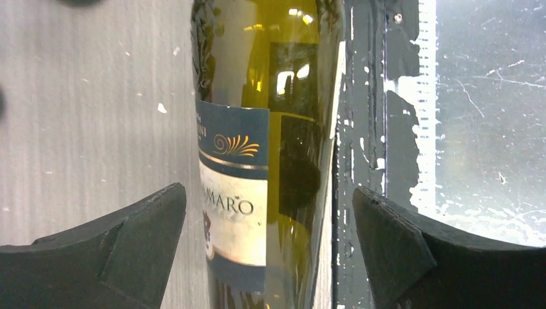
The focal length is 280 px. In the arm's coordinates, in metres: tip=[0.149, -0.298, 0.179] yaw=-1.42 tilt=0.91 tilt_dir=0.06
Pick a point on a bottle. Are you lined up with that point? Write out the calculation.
Bottle: pixel (268, 46)
Spot straight below the gripper: (268, 189)
Error right in the image ≈ -0.005 m
Error up in the image ≈ 0.059 m
Image right, in the arm's axes = (cos(yaw), sin(yaw)) = (cos(-1.42), sin(-1.42)) = (0.150, -0.989)
Image up, in the arm's axes = (-sin(yaw), cos(yaw)) = (0.989, 0.150)
Move = error right * image right + error up * image up = -0.005 * (0.150, -0.989) + 0.059 * (0.989, 0.150) = (0.058, 0.014) m
Target = tip + move = (0.149, -0.298) + (0.058, 0.014) = (0.207, -0.284) m
Distance to move = sqrt(0.058^2 + 0.014^2) = 0.060 m
Lined up (within 0.02 m)? 0.060 >= 0.02, so no
